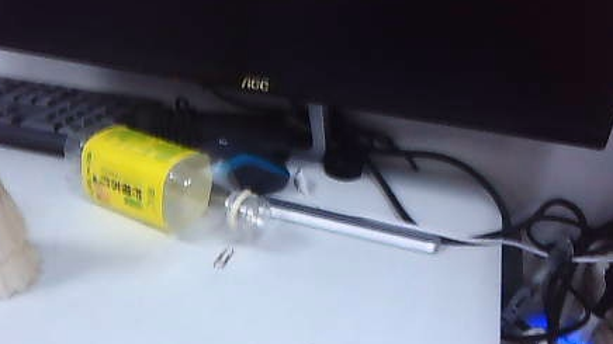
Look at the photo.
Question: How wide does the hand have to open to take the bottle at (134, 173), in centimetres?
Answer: approx. 6.4 centimetres

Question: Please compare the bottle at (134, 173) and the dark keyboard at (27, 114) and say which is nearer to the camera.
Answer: the bottle

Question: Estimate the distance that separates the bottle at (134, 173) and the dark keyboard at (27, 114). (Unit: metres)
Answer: approx. 0.208 metres

